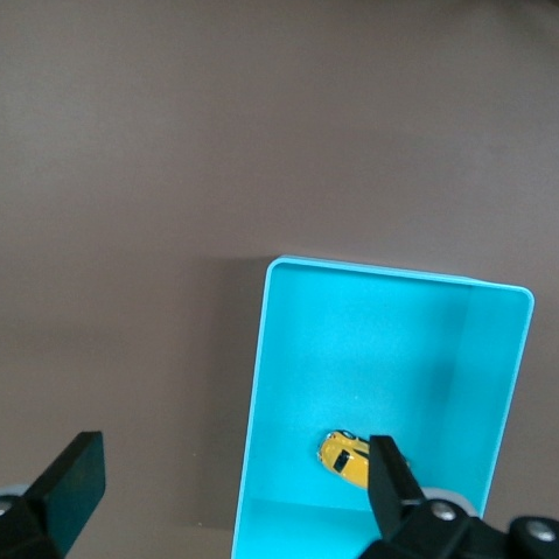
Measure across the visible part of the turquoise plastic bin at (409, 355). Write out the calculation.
Physical size ≈ 25.9 cm
Edges: (251, 405), (500, 436)
Size in the image = sqrt((500 - 251)^2 + (436 - 405)^2) = 251 px
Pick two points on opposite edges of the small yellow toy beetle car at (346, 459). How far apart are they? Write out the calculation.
Physical size ≈ 4.5 cm
Edges: (339, 474), (358, 437)
Size in the image = sqrt((358 - 339)^2 + (474 - 437)^2) = 42 px
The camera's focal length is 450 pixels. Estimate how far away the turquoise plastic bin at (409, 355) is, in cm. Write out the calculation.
Depth = focal length * physical size / size in the image = 450 * 25.9 / 251 = 46.4 cm
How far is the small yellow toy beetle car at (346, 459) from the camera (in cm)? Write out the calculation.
Depth = focal length * physical size / size in the image = 450 * 4.5 / 42 = 48.2 cm
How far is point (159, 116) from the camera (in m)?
0.47
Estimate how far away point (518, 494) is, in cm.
54.4
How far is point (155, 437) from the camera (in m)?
0.53
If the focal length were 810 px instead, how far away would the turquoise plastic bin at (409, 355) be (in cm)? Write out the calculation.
Depth = focal length * physical size / size in the image = 810 * 25.9 / 251 = 83.6 cm
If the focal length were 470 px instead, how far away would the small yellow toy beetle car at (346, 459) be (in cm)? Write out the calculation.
Depth = focal length * physical size / size in the image = 470 * 4.5 / 42 = 50.4 cm
